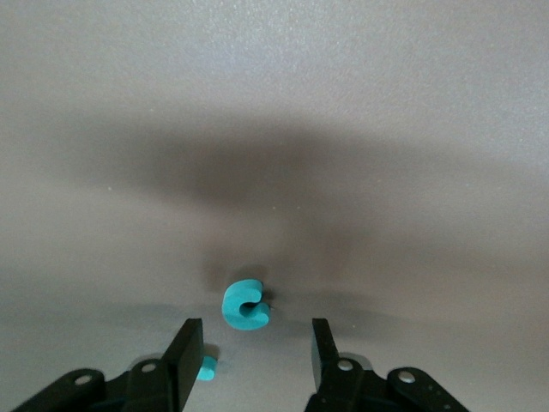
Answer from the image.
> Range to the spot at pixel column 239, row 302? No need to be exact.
16 centimetres.
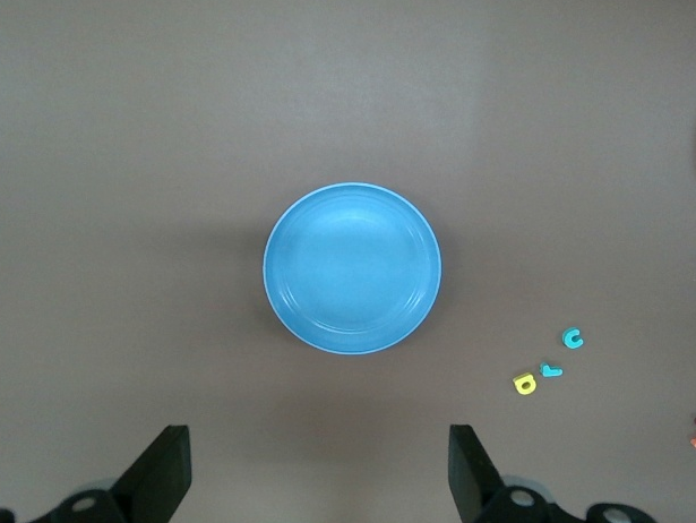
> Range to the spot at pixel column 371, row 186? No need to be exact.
47 centimetres.
